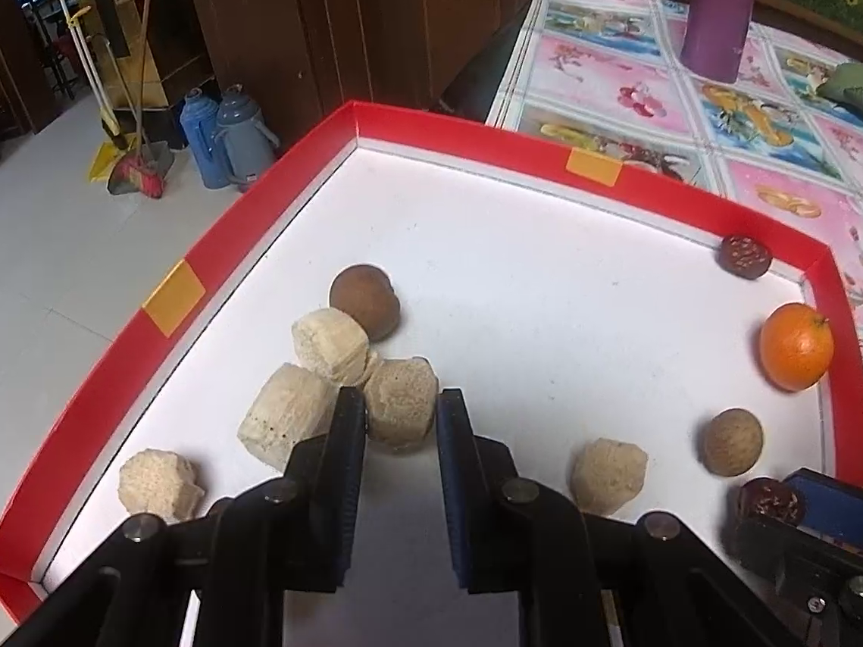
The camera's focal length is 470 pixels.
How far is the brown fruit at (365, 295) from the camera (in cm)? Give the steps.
Actual size ≈ 2.5 cm
Opposite edges: (339, 274), (398, 323)
Size in the image = √((398 − 339)² + (323 − 274)²) = 77 px
Depth = focal length × actual size ÷ size in the image = 470 × 2.5 ÷ 77 = 15.3 cm
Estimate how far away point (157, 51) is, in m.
1.518
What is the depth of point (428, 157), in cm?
22.9
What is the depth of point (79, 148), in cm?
206.8
